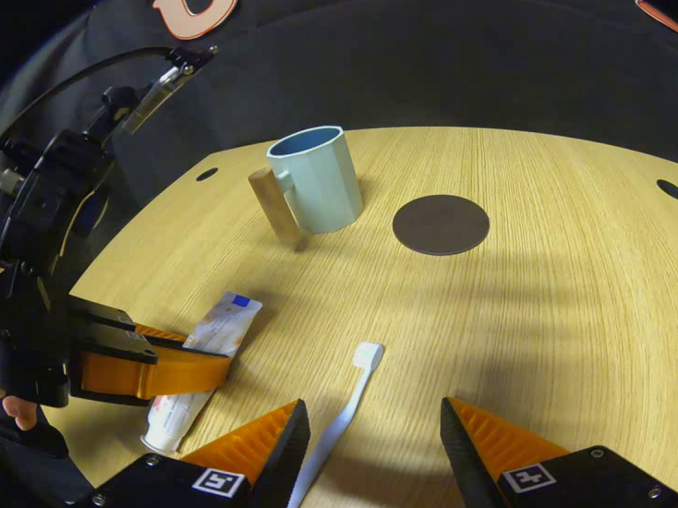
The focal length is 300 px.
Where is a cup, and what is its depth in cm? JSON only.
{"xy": [310, 162], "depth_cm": 23.2}
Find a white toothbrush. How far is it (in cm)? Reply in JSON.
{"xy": [368, 354], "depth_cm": 18.6}
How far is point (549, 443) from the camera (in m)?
0.082
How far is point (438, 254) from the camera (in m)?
0.244
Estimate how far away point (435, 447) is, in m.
0.142
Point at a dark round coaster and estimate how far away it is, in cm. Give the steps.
Position in the image: (441, 222)
Endpoints: (393, 224), (489, 224)
Size in pixels = 489 − 393 = 96 px
Real size ≈ 9.1 cm
Depth = focal length × real size ÷ size in pixels = 300 × 9.1 ÷ 96 = 28.4 cm
